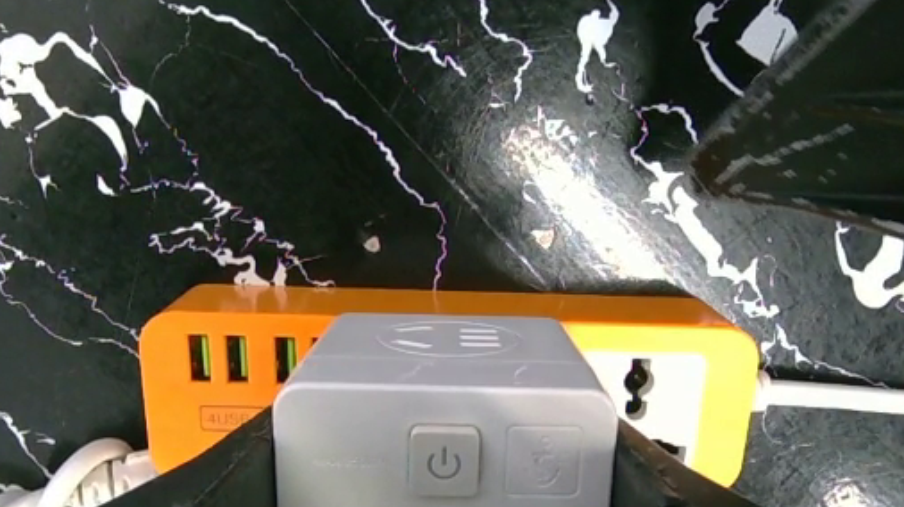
**hey, quick one: which side does the orange power strip need to scoot toward to be centred horizontally in the picture?**
Right.

**Relative to the plug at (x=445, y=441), which way is the orange power strip in the photo: right or left?**
Left.

**Regarding the picture, is the orange power strip down or up from the plug?**
Up.

**If a person carried the plug to the orange power strip, would they be moving it farther from the camera or closer to the camera?**
Farther.

